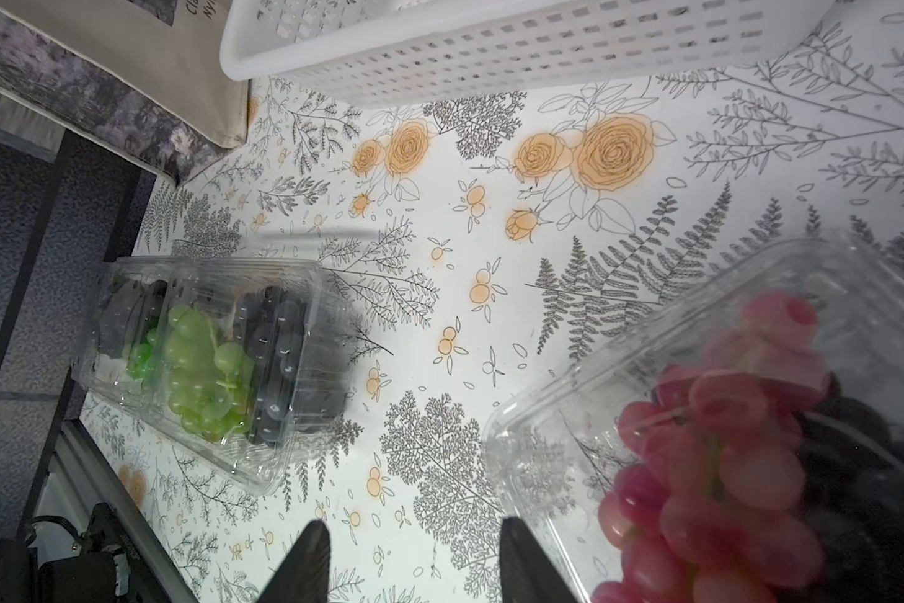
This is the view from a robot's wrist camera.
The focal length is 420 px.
sideways move needed to align with the white basket near (355,0)?
left: 1.8 inches
Figure out if the end effector must move up or down in its own image frame to point at the white basket near (355,0).
up
In the approach direction, what's the distance between the fingertips and the white basket near (355,0)?
about 13.0 inches
